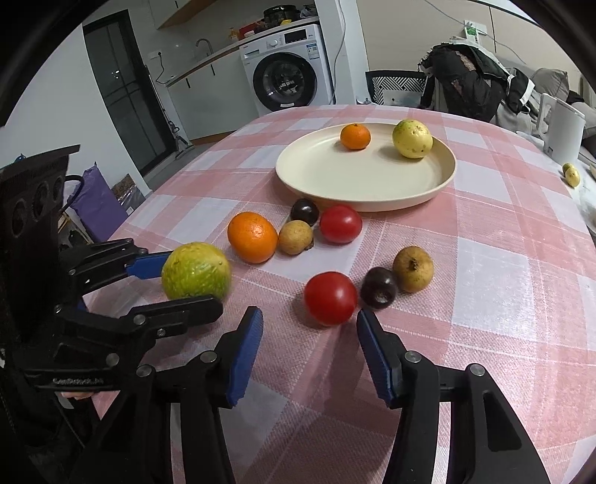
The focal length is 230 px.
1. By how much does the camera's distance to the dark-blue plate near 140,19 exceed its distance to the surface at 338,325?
This image doesn't seem to have a dark-blue plate in it.
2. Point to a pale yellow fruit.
412,139
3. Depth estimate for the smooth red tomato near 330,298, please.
12.2 centimeters
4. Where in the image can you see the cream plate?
324,179
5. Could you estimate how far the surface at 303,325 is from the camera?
14.0 centimeters
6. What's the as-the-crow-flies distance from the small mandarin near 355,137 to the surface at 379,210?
14.0 centimeters
